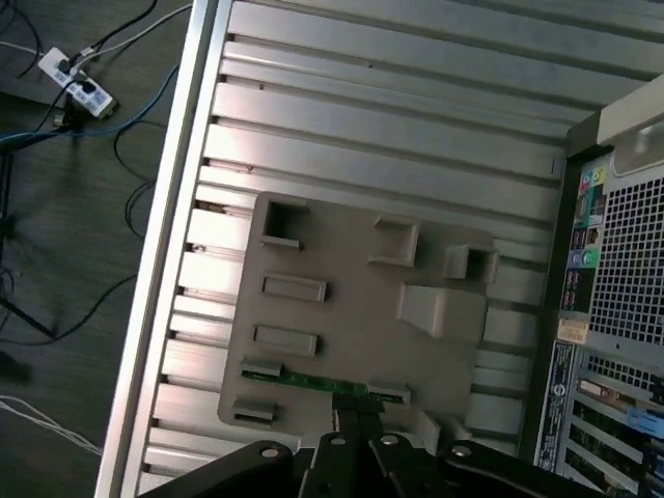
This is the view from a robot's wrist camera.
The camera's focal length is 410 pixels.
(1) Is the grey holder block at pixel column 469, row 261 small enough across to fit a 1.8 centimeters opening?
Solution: No.
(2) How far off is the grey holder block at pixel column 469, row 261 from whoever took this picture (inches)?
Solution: 14 inches.
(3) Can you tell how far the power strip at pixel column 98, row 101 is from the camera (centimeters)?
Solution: 119 centimeters.
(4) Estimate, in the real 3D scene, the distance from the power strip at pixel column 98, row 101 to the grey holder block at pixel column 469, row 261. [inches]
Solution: 49 inches.
